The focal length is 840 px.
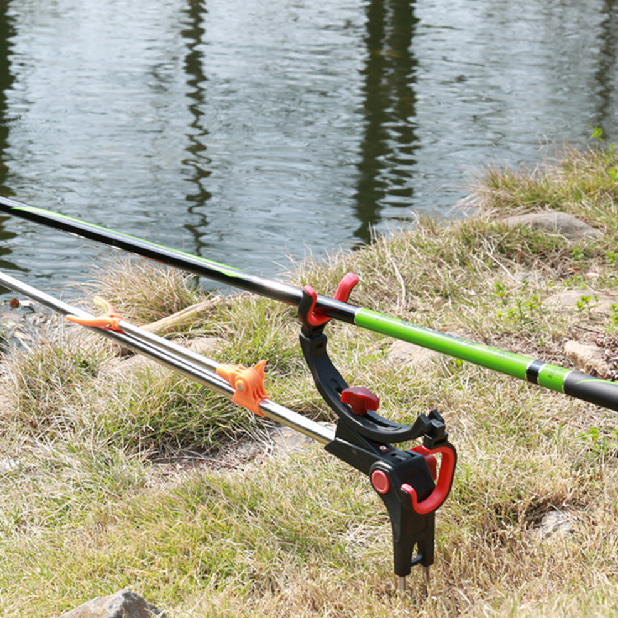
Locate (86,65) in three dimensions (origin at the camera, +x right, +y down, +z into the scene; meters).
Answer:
(-3.11, -3.39, 11.76)

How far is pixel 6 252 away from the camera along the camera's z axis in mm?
6527

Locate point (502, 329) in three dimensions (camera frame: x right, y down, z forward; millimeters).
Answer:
(889, 97, 3877)

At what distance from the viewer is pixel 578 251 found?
500 centimetres

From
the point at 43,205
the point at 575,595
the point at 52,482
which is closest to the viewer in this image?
the point at 575,595

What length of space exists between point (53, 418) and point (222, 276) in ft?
5.68

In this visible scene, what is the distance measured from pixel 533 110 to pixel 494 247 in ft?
19.0

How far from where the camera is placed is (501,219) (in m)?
5.85

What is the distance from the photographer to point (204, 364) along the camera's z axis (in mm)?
2333

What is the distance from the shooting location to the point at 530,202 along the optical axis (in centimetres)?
622

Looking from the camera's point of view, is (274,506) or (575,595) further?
(274,506)

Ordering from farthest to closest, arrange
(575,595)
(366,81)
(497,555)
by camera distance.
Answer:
(366,81)
(497,555)
(575,595)

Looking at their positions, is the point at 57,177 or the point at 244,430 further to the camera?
the point at 57,177

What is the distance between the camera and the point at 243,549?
251 centimetres

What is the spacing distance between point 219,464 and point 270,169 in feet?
17.8

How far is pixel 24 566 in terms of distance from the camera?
99.2 inches

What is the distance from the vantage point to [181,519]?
263cm

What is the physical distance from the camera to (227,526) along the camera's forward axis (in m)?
2.62

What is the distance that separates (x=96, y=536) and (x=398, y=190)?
584 cm

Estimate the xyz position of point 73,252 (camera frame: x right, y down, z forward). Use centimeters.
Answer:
(-184, -44, 661)

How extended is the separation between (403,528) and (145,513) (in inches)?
41.6

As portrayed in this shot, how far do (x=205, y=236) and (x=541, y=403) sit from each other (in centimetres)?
422

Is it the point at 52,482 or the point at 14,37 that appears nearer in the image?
the point at 52,482
